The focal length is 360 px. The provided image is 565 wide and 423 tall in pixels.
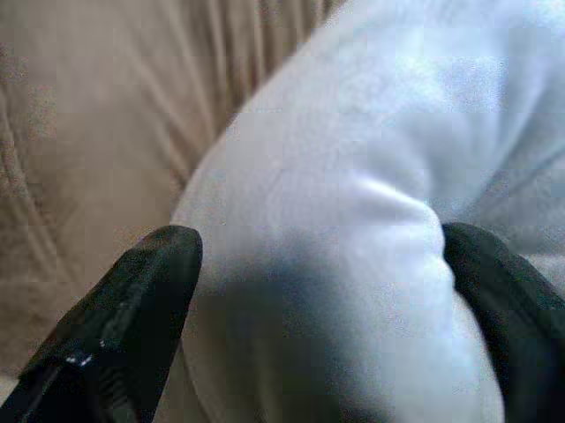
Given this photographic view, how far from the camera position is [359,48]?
0.304 ft

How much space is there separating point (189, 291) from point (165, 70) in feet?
1.082

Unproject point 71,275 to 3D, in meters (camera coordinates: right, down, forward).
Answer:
(-0.153, 0.047, 0.256)

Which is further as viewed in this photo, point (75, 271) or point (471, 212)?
point (75, 271)

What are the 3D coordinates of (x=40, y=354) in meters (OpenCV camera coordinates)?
(-0.040, 0.024, 0.058)

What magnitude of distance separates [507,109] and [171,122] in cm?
34.0

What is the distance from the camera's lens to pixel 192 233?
3.59 inches

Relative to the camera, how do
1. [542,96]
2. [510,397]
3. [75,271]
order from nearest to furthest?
[510,397] < [542,96] < [75,271]

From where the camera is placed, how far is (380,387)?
0.219 feet

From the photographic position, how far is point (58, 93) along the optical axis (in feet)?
0.807

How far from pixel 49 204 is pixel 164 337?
8.40 inches

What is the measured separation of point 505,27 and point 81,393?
0.384 ft

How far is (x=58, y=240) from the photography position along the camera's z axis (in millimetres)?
247

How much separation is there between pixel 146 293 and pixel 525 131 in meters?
0.096

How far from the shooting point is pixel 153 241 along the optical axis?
8.6 centimetres

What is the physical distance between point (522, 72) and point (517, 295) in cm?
5.4

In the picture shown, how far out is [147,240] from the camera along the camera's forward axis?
8.9cm

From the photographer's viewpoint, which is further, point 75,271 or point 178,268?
point 75,271

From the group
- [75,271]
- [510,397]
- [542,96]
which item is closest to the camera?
[510,397]

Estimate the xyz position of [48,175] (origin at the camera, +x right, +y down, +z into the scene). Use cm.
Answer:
(-15.6, -2.2, 23.7)

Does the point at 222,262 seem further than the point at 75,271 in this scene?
No

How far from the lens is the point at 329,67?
9.6 centimetres

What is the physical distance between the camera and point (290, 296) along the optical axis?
0.255 feet
